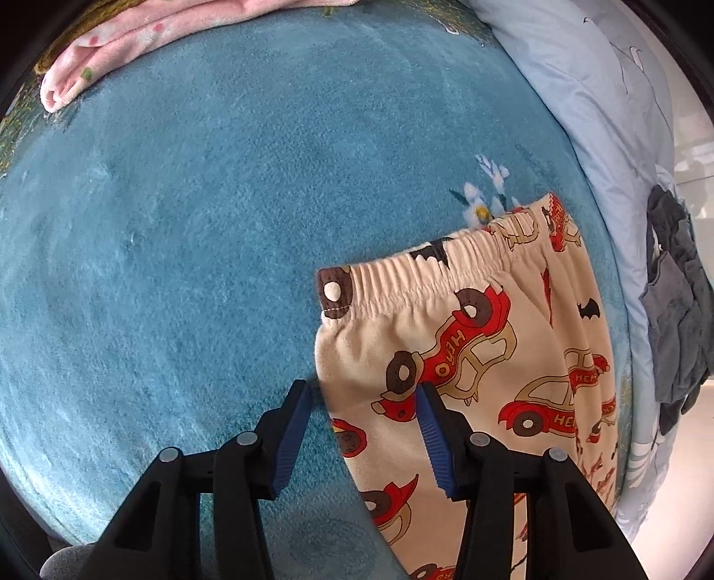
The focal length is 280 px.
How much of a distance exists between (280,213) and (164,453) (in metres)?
0.116

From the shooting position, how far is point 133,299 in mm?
102

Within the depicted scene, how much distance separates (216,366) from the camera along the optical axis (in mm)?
116

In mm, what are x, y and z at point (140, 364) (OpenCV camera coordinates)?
(-109, 25, 103)

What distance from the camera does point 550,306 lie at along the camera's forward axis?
0.549 feet

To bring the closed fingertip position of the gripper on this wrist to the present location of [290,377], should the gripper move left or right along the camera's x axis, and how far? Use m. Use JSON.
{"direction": "left", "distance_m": 0.033}

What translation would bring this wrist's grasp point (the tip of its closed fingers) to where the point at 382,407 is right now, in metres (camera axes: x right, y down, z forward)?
(0.012, 0.012, 0.001)

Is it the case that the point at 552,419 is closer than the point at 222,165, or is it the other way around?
the point at 222,165

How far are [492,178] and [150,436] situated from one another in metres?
0.280

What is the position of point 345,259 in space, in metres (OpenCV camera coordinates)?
(-0.007, -0.027, 0.138)

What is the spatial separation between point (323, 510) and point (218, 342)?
0.110 m

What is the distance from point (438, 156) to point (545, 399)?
7.08 inches

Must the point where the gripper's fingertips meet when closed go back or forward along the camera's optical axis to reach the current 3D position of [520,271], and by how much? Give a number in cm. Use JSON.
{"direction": "forward", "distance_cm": 2.3}

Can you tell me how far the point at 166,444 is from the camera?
104 millimetres

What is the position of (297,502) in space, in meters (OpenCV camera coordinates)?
(-0.034, 0.105, 0.124)

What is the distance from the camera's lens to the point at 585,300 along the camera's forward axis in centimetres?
18.2

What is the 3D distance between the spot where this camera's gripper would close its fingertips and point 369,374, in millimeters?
8

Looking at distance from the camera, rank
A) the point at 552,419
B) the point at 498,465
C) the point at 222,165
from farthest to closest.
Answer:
the point at 552,419 > the point at 222,165 > the point at 498,465

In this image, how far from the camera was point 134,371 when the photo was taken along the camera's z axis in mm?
102

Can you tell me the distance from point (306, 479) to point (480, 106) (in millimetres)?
313

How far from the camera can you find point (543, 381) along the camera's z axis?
147 millimetres

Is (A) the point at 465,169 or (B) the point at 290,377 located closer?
(B) the point at 290,377

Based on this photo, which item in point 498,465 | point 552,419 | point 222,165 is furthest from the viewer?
point 552,419

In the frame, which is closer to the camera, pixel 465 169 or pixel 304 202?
pixel 304 202

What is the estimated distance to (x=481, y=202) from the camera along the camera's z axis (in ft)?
0.558

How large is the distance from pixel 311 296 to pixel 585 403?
249 millimetres

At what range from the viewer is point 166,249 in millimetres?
108
